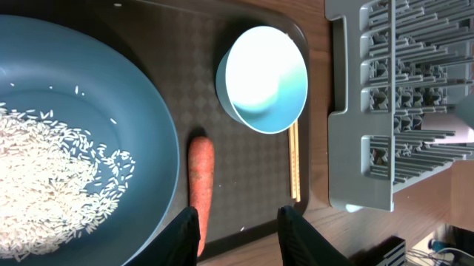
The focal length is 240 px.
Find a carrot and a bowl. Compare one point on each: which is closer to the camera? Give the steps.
Carrot: pixel (200, 159), depth ≈ 25.4 cm
Bowl: pixel (262, 74), depth ≈ 31.1 cm
Depths: 25.4 < 31.1
Closer to the camera: carrot
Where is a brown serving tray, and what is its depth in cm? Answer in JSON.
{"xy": [175, 35], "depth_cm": 25.8}
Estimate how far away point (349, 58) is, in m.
0.36
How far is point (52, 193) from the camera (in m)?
0.20
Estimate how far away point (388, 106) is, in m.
0.33
